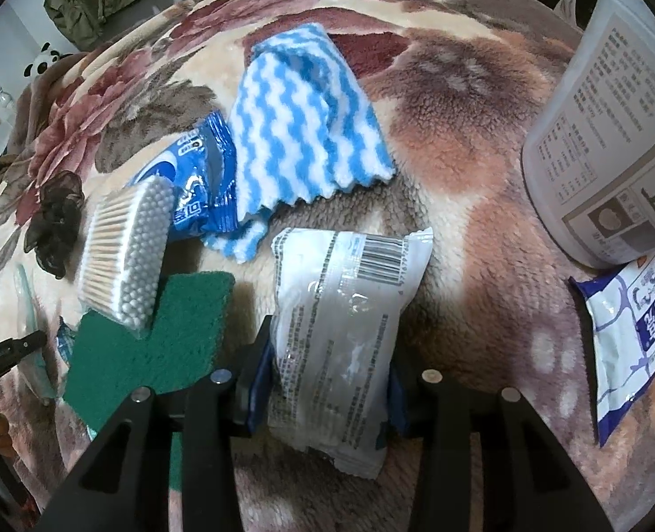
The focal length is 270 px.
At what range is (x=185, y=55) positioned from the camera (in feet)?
0.903

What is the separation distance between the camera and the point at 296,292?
0.097 meters

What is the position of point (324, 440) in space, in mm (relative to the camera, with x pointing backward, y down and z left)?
(-90, 67, 1)

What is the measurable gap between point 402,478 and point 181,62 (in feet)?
1.575

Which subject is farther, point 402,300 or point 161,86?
point 161,86

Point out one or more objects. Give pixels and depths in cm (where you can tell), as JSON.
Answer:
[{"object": "blue-and-white zigzag cloth", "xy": [309, 123], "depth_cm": 12.2}, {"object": "blue-and-white wipes packet", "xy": [634, 346]}, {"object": "shiny blue foil pouch", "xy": [193, 186], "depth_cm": 12.6}, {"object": "large white printed tub", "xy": [612, 123]}, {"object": "barcode", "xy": [381, 259], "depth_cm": 9.5}]

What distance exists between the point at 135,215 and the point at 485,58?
265 millimetres

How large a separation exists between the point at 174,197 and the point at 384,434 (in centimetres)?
14.7

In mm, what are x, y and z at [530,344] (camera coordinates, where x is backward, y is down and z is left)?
(-93, 35, -89)

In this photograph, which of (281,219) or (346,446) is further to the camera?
(281,219)

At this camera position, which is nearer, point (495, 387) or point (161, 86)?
point (495, 387)

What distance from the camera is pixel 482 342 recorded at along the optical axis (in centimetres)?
9.9

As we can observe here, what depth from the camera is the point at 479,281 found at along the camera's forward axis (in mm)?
107

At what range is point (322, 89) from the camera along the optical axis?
11.4cm

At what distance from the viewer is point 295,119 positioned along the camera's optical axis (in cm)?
12.3

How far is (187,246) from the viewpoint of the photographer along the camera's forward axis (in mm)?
150

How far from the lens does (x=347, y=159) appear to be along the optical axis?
0.118m

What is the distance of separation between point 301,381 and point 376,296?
4.0cm
